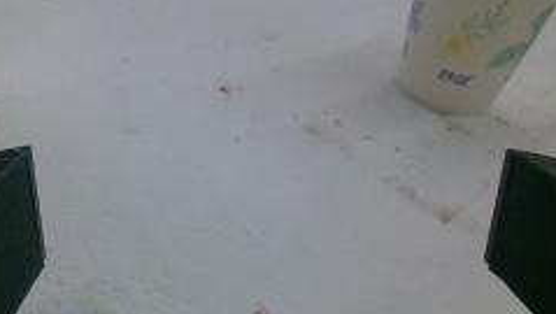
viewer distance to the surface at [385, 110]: 26.5cm.
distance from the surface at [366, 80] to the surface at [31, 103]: 17.7cm.
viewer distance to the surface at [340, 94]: 27.2cm.
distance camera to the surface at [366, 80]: 29.1cm.
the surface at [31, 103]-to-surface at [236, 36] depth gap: 9.5cm.
